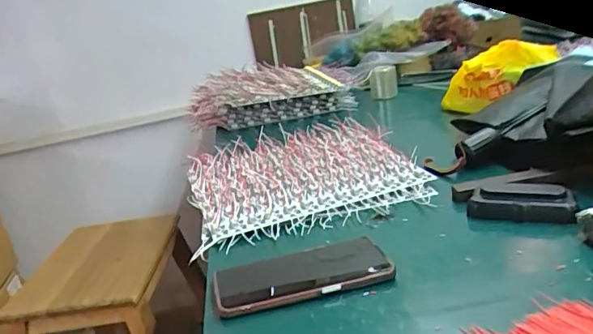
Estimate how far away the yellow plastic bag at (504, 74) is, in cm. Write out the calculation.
Edges: (444, 110), (549, 45)
Actual size across the view ≈ 20.7 cm
Size in the image = √((549 − 444)² + (110 − 45)²) = 123 px
Focal length ≈ 500 px
Depth = focal length × actual size / size in the image = 500 × 20.7 / 123 = 84.1 cm
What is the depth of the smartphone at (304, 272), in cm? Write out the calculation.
Edges: (212, 298), (388, 258)
Actual size across the view ≈ 16.9 cm
Size in the image = √((388 − 212)² + (298 − 258)²) = 180 px
Depth = focal length × actual size / size in the image = 500 × 16.9 / 180 = 46.9 cm
